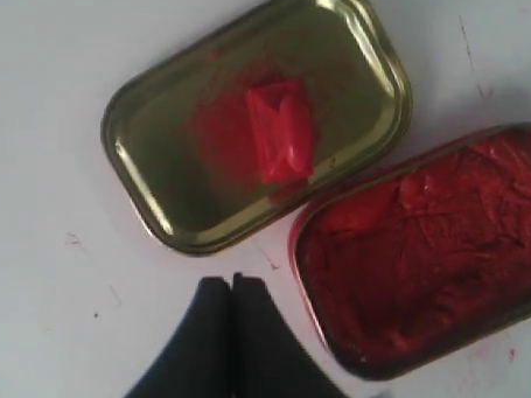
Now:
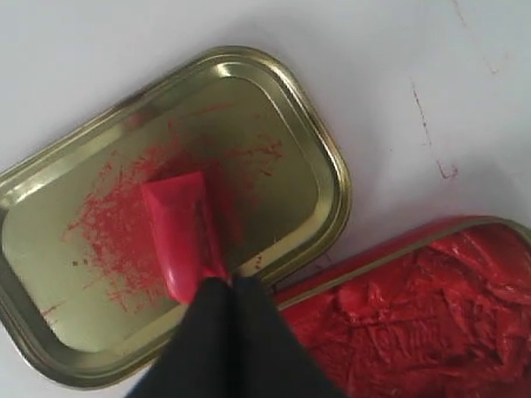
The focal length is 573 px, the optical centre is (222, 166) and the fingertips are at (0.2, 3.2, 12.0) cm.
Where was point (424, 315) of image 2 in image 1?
[463, 209]
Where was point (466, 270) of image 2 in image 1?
[499, 169]
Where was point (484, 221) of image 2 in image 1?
[516, 125]
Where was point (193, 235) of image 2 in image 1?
[289, 133]
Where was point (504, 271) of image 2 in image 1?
[529, 170]
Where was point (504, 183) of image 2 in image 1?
[529, 102]
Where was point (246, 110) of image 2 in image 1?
[327, 34]
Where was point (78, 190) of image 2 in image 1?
[190, 96]
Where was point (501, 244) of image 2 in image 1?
[527, 147]
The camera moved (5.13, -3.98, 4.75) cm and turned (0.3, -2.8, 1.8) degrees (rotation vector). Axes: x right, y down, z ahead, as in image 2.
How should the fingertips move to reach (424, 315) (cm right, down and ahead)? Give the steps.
In image 1: (463, 209)
Lens distortion: small
With the camera's turn undone = (463, 209) rotated by (-0.3, 2.8, -1.8) degrees = (498, 205)
Disparity in y = 205 - 315 = -110 px
Pixels from centre = 205 - 166 = 39 px
Depth = (focal length · move down - pixels from centre · move ahead) / disparity = (573 · (-3.98) - 39 · 4.75) / (-110) = (-2280.54 - 185.25) / (-110) = -2465.79 / (-110) = 22.4 cm
Right of the camera = (x - centre x) · depth / focal length = (424 - 222) · 22.4 / 573 = 7.9 cm
Down from the camera = (y - centre y) · depth / focal length = (315 - 166) · 22.4 / 573 = 5.8 cm
From the fingertips = (right, down, depth) - fingertips = (7.9, 5.8, 22.4) - (0.2, 3.2, 12.0) = (7.7, 2.6, 10.4) cm
Would closing now pinch that exact spot? no
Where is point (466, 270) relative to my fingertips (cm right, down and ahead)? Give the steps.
In image 1: (499, 169)
Lens distortion: small
With the camera's turn undone = (499, 169) rotated by (-0.3, 2.8, -1.8) degrees = (534, 163)
Disparity in y = 163 - 270 = -107 px
Pixels from centre = 163 - 166 = -3 px
Depth = (focal length · move down - pixels from centre · move ahead) / disparity = (573 · (-3.98) - (-3) · 4.75) / (-107) = (-2280.54 - (-14.25)) / (-107) = -2266.29 / (-107) = 21.2 cm
Right of the camera = (x - centre x) · depth / focal length = (466 - 222) · 21.2 / 573 = 9.0 cm
Down from the camera = (y - centre y) · depth / focal length = (270 - 166) · 21.2 / 573 = 3.8 cm
From the fingertips = (right, down, depth) - fingertips = (9.0, 3.8, 21.2) - (0.2, 3.2, 12.0) = (8.8, 0.6, 9.2) cm
Would closing now pinch that exact spot? no
